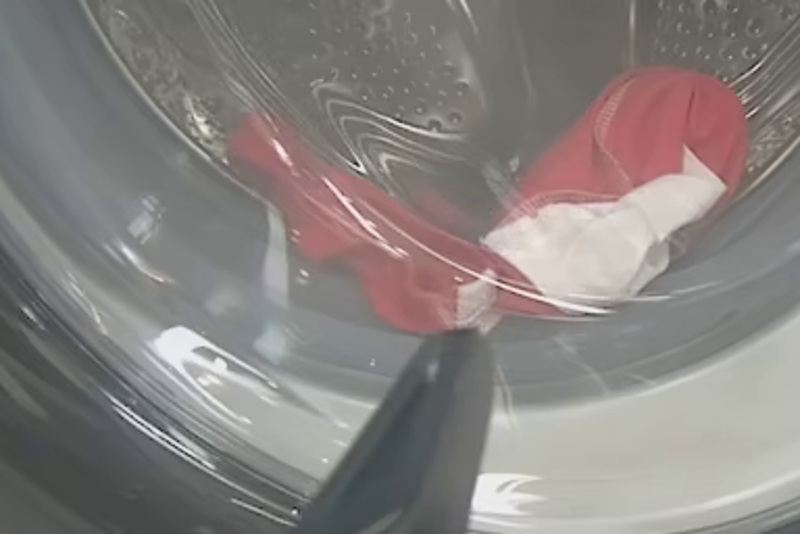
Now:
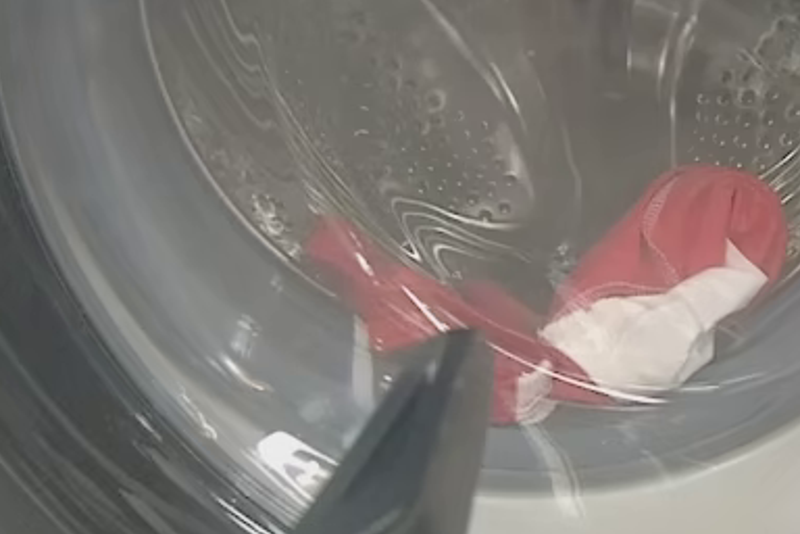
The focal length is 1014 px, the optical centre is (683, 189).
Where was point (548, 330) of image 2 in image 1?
[492, 238]
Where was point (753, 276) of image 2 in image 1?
[711, 184]
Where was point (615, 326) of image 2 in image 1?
[563, 234]
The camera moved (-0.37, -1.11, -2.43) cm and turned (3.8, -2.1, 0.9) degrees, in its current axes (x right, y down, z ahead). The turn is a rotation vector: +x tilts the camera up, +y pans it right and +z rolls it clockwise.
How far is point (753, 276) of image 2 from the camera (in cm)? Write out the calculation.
Same point in image 1: (711, 184)
Lens distortion: small
Without the rotation = (711, 184) rotated by (-3.8, 2.1, -0.9) degrees = (749, 251)
Shift in y = 251 - 276 = -25 px
Pixels from centre = 251 - 189 = 62 px
Depth = (focal length * move down - pixels from centre * move ahead) / shift = (1014 * (-1.11) - 62 * (-2.43)) / (-25) = (-1125.54 - (-150.66)) / (-25) = -974.88 / (-25) = 39.0 cm
